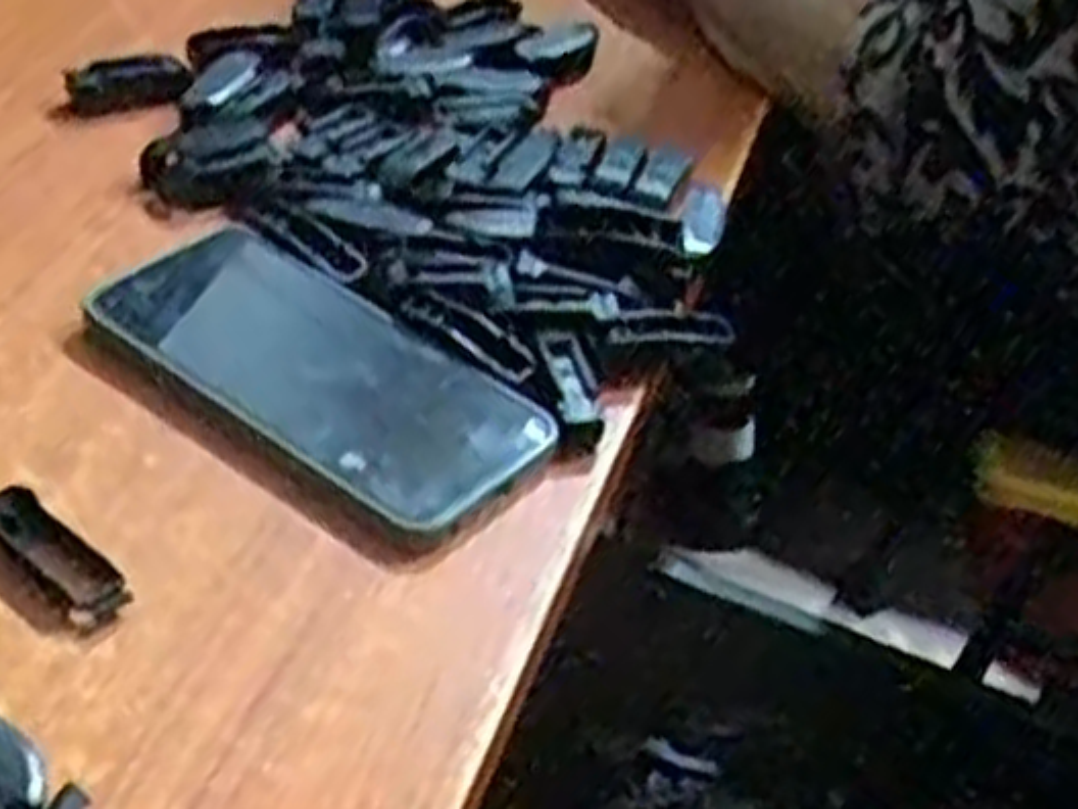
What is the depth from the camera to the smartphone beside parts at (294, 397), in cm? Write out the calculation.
Edge pixels: (141, 266), (504, 491)
Real size parallel to the image plane ≈ 14.7 cm
Size in the image = √((504 − 141)² + (491 − 266)²) = 427 px
Focal length ≈ 1530 px
Depth = focal length × real size ÷ size in the image = 1530 × 14.7 ÷ 427 = 52.7 cm
